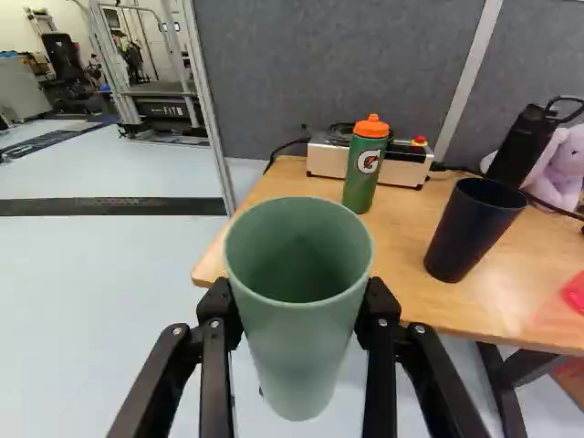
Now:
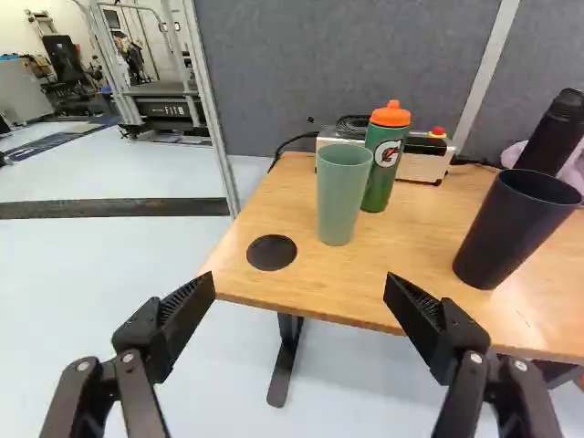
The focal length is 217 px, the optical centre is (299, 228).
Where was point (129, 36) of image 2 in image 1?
[128, 35]
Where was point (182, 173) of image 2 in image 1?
[180, 173]
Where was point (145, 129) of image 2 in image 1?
[144, 128]
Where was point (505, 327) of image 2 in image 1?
[464, 315]
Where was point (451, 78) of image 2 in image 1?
[433, 90]
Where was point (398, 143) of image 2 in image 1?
[378, 152]
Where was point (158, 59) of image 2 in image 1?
[157, 60]
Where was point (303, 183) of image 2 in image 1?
[295, 186]
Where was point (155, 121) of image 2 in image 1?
[154, 121]
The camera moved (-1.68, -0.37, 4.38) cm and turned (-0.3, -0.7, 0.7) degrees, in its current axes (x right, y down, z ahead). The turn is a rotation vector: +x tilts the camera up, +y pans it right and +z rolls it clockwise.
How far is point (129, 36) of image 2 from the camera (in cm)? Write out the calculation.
Same point in image 1: (128, 35)
Lens distortion: too large to triangulate
Estimated depth ~ 525.1 cm
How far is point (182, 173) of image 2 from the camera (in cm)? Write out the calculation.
Same point in image 1: (180, 173)
Lens distortion: small
Corrected for the turn = (180, 173) rotated by (0.3, 0.7, -0.7) degrees = (183, 174)
Shift in x = 183 - 182 = 1 px, too small to triangulate
Estimated depth ~ 219.5 cm
